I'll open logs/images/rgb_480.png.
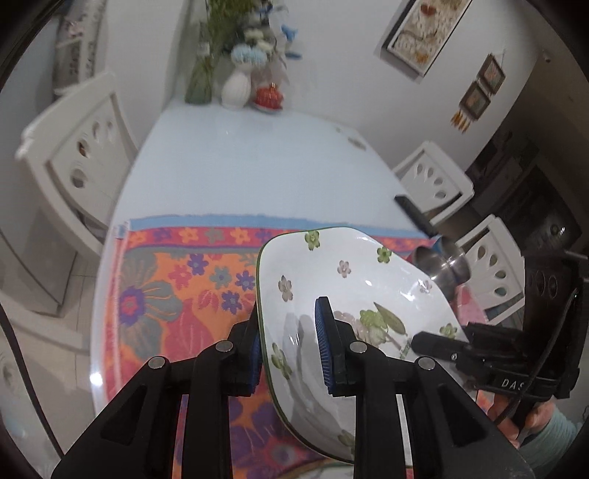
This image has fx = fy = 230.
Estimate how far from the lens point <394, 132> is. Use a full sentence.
The camera's distance to point <394, 132> comes out to 0.95 metres.
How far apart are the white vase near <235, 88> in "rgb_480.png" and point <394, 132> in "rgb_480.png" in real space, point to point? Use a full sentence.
The direct distance between the white vase near <235, 88> in "rgb_480.png" and point <394, 132> in "rgb_480.png" works out to 0.80 metres.
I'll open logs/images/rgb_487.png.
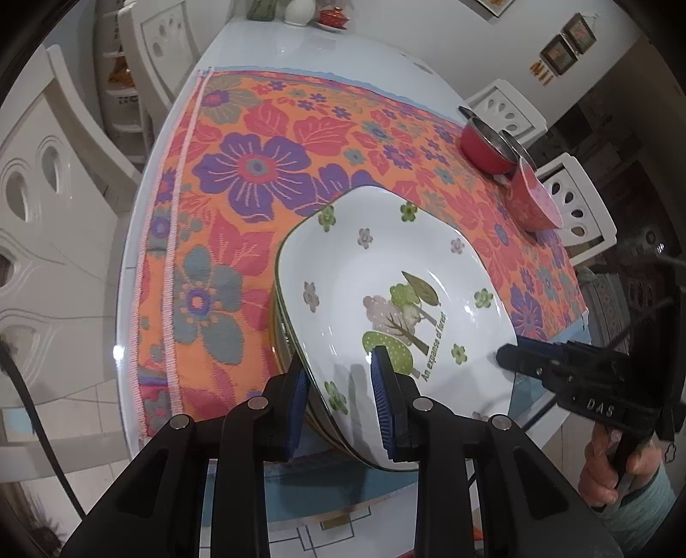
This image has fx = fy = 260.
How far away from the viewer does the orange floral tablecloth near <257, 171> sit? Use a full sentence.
The camera's distance to the orange floral tablecloth near <257, 171> comes out to 0.21 metres.
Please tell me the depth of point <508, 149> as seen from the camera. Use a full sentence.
In camera coordinates, point <508, 149> has a depth of 0.39 metres.
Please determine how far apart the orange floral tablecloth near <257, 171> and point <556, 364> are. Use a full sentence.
The distance from the orange floral tablecloth near <257, 171> to point <556, 364> is 0.28 metres.
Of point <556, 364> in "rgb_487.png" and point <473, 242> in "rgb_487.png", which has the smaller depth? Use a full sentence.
When point <556, 364> in "rgb_487.png" and point <473, 242> in "rgb_487.png" are compared by distance to the camera, the closer is point <556, 364> in "rgb_487.png".
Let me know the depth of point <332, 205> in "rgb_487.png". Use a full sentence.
In camera coordinates, point <332, 205> in "rgb_487.png" has a depth of 0.16 metres.
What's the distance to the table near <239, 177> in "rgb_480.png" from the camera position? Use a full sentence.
Measured from the camera, the table near <239, 177> in "rgb_480.png" is 0.40 metres away.
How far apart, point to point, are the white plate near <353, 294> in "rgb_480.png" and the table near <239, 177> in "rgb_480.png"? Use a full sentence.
distance from the white plate near <353, 294> in "rgb_480.png" to the table near <239, 177> in "rgb_480.png" is roughly 0.32 metres
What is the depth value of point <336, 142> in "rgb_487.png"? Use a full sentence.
The photo places point <336, 142> in "rgb_487.png" at a depth of 0.27 metres.
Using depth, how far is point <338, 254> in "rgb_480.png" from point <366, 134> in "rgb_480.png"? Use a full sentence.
The segment joining point <338, 254> in "rgb_480.png" and point <366, 134> in "rgb_480.png" has a length of 0.98 metres.
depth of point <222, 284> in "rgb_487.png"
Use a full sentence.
Looking through the camera, point <222, 284> in "rgb_487.png" is about 0.17 metres away.
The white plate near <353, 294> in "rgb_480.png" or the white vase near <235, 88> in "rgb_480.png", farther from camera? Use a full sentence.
Given the white plate near <353, 294> in "rgb_480.png" and the white vase near <235, 88> in "rgb_480.png", the farther one from the lens is the white vase.
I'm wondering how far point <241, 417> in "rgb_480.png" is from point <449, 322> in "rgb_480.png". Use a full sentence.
The 3D distance between point <449, 322> in "rgb_480.png" and point <241, 417> in "rgb_480.png" comes to 0.22 metres.
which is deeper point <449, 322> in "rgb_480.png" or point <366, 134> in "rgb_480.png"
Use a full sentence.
Between point <449, 322> in "rgb_480.png" and point <366, 134> in "rgb_480.png", the more distant from the lens is point <366, 134> in "rgb_480.png".
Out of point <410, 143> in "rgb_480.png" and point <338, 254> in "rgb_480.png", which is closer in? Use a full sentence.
Weighing point <410, 143> in "rgb_480.png" against point <338, 254> in "rgb_480.png" for camera distance, the nearer is point <338, 254> in "rgb_480.png".
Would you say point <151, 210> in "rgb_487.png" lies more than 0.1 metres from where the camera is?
Yep
